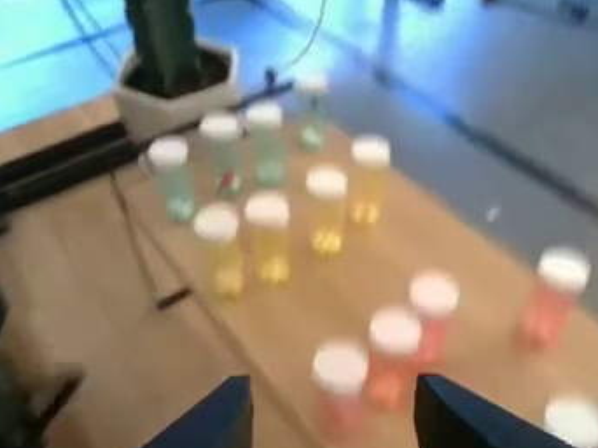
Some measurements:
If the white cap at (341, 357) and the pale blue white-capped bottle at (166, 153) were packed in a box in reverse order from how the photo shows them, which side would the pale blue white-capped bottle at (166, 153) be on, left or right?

right

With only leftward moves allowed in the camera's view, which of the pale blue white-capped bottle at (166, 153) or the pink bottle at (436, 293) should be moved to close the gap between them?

the pink bottle

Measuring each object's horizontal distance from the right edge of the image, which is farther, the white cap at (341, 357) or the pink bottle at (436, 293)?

the white cap

